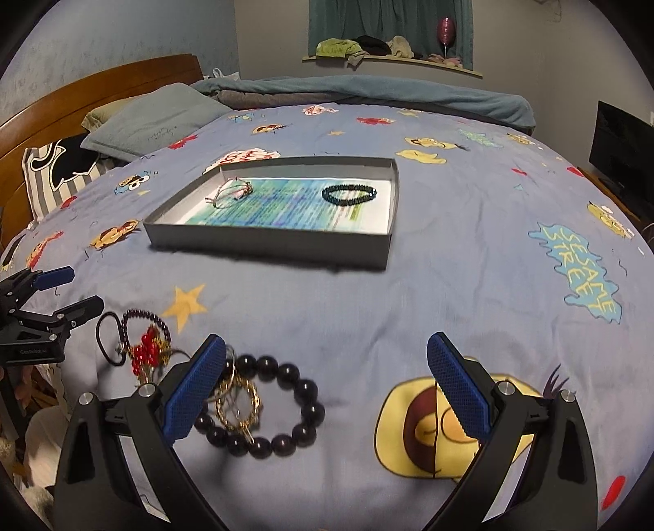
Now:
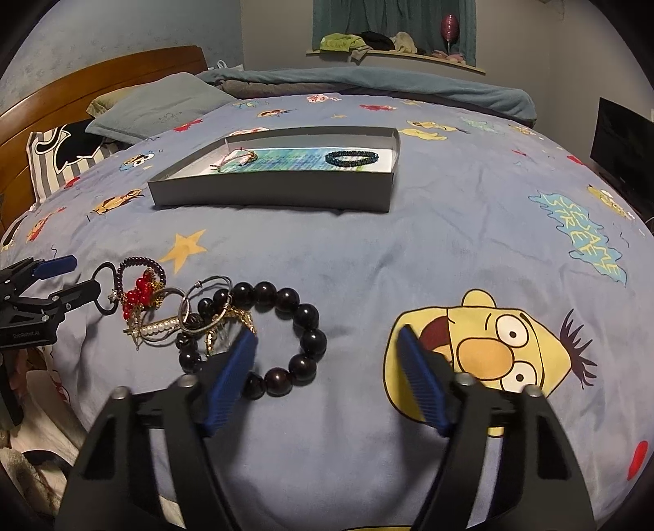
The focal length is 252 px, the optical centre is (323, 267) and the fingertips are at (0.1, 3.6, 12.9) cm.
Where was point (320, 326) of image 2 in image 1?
[318, 398]
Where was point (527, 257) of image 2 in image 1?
[520, 314]
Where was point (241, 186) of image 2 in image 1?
[237, 238]
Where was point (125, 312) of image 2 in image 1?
[134, 368]
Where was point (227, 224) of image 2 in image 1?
[225, 280]
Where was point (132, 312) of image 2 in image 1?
[141, 368]
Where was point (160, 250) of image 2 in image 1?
[161, 304]
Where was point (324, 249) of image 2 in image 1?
[321, 318]
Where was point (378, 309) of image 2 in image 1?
[372, 382]
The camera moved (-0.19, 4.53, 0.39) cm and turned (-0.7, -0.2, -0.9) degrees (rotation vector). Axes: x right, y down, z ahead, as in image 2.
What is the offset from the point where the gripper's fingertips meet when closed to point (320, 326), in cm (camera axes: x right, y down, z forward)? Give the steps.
In image 1: (318, 398)
Lens distortion: too large to triangulate
Estimated depth ≈ 13.5 cm
Right of the camera = (x - centre x) × depth / focal length = (320 - 323) × 13.5 / 252 = -0.2 cm
Down from the camera = (y - centre y) × depth / focal length = (326 - 267) × 13.5 / 252 = 3.2 cm
From the fingertips = (right, down, depth) - fingertips = (-0.2, 3.2, 13.5) - (0.1, 3.6, 12.9) = (-0.3, -0.4, 0.6) cm
Between the fingers? maybe
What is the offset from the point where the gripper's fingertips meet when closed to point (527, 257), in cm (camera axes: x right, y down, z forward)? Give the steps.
In image 1: (520, 314)
Lens distortion: too large to triangulate
Estimated depth ≈ 14.8 cm
Right of the camera ≈ 15.8 cm
Down from the camera ≈ -0.8 cm
From the fingertips = (right, down, depth) - fingertips = (15.8, -0.8, 14.8) - (0.1, 3.6, 12.9) = (15.7, -4.4, 1.9) cm
Between the fingers? no
